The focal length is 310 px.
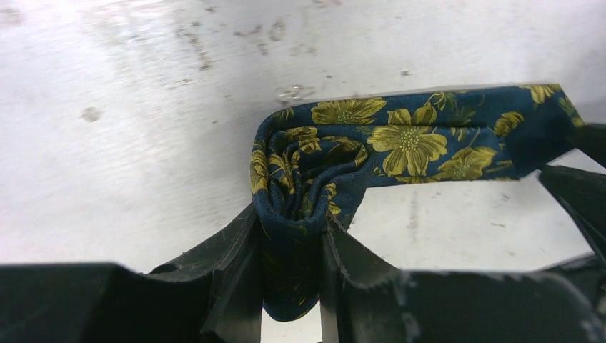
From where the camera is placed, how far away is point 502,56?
0.184 metres

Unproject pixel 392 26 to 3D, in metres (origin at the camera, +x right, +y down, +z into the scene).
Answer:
(0.048, -0.078, 0.162)

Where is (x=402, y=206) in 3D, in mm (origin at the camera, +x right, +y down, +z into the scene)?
(74, 22, 224)

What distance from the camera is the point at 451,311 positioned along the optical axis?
0.030 metres

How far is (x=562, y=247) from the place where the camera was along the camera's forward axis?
295 millimetres

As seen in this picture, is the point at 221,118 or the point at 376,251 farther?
the point at 376,251

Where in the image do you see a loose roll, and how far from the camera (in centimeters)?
[301,171], 15.5 centimeters

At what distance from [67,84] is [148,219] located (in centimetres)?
8.2

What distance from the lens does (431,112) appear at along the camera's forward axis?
0.609ft

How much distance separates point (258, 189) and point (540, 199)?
254 mm

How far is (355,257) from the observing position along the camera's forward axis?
83 millimetres

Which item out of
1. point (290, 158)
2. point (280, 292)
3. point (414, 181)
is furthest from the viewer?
point (414, 181)

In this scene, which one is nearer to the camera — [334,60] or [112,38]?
[112,38]

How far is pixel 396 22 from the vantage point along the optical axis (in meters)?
0.162

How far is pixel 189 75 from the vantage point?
15.2 cm

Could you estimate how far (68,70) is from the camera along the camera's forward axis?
13.9cm

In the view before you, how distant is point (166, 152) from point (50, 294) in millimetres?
146

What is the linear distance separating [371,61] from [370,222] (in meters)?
0.112
